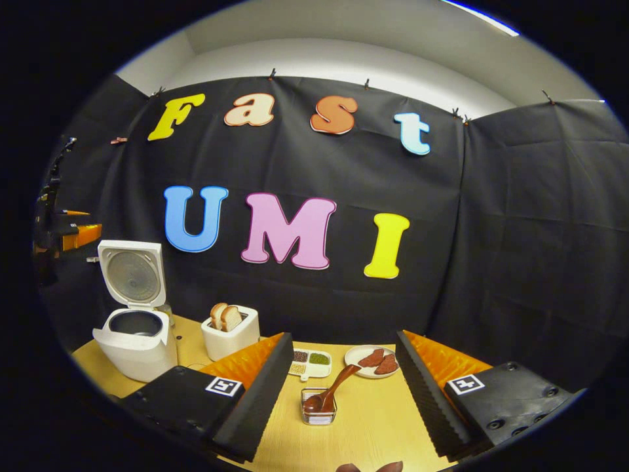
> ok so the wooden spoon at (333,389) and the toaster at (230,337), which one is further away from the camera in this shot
The toaster.
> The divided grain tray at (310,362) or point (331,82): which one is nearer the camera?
The divided grain tray at (310,362).
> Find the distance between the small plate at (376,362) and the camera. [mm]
559 millimeters.
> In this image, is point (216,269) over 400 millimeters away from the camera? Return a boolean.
True
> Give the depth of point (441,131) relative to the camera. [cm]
88.1 centimeters.
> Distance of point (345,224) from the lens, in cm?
83.3 centimeters.
